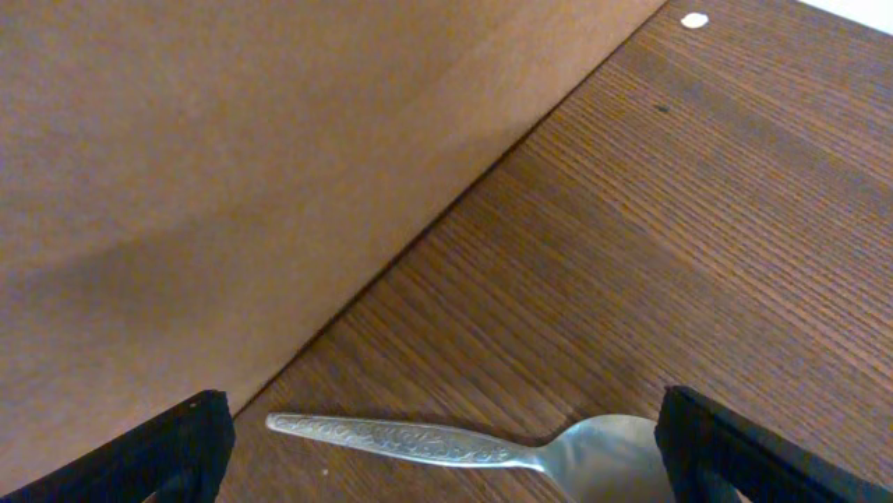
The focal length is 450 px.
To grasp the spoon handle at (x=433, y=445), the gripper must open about 0.010 m.
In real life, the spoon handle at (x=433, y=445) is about 0.088 m long.
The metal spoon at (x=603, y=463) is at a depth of 0.136 m.
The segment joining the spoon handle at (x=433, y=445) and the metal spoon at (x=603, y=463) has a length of 0.052 m.
